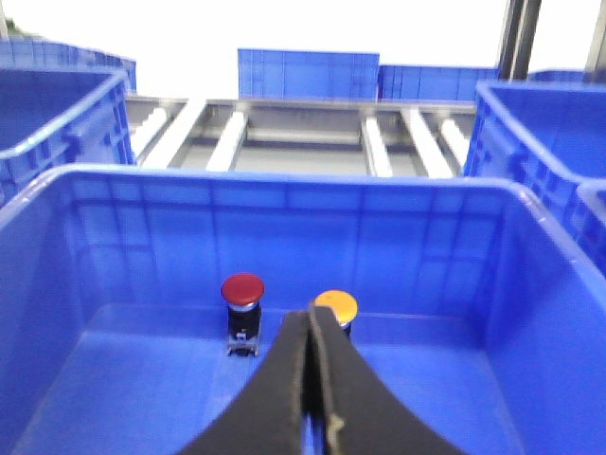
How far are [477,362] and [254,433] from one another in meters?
0.435

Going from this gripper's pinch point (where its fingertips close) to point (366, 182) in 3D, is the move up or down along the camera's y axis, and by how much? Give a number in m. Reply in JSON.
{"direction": "up", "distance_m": 0.063}

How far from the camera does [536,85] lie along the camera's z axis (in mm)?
712

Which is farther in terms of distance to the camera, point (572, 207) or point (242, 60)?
point (242, 60)

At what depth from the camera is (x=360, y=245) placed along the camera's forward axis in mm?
454

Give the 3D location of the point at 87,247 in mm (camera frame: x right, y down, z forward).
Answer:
(-208, 30, 459)

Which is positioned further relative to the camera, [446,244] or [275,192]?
[446,244]

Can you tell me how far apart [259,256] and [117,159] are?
350 millimetres

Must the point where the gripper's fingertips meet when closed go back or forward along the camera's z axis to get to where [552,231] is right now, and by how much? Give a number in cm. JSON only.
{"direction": "forward", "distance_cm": 23.9}

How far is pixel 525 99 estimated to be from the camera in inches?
27.94

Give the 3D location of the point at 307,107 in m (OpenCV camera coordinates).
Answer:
(0.017, -0.254, 1.084)

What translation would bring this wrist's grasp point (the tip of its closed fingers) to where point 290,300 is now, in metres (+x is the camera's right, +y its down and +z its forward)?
(-0.013, 0.056, 0.377)

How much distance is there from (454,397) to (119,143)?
563 mm

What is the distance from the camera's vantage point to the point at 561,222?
1.447 ft

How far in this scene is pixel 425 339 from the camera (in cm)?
47.3

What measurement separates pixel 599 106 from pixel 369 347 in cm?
54.4

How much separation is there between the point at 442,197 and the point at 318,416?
1.191 feet

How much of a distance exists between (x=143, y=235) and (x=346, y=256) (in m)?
0.199

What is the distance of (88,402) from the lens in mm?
402

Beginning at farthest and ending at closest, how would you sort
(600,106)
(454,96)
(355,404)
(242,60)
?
1. (454,96)
2. (242,60)
3. (600,106)
4. (355,404)

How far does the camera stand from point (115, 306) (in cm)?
49.9

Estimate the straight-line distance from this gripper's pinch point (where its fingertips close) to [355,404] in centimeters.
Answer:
4.4

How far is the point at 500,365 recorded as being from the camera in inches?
16.69

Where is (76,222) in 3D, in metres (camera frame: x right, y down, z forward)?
(-0.210, 0.005, 0.440)

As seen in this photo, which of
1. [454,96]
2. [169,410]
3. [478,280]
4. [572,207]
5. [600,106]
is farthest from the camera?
[454,96]

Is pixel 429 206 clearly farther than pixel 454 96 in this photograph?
No

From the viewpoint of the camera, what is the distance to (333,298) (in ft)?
1.334
